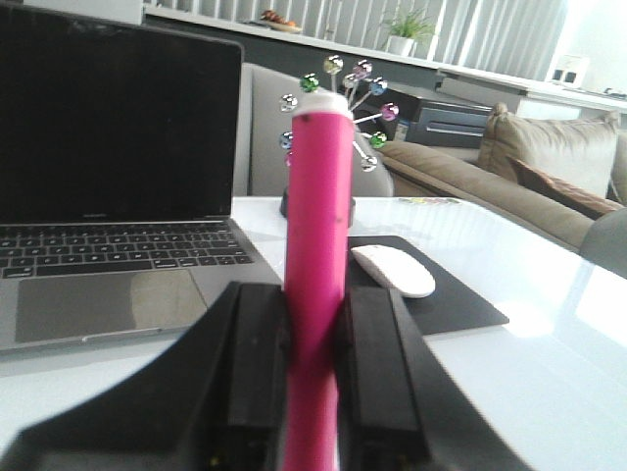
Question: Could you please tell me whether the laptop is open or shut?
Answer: It is open.

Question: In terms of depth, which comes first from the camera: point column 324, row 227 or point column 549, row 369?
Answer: Point column 324, row 227

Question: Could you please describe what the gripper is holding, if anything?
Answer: A pink, marker-like object with a white tip.

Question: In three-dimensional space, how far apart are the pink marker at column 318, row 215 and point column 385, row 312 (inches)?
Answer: Around 1.0 inches

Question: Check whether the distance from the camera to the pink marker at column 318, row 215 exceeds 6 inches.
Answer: No

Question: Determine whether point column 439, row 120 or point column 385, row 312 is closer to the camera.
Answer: Point column 385, row 312

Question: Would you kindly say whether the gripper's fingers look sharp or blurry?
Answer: They look blurry.

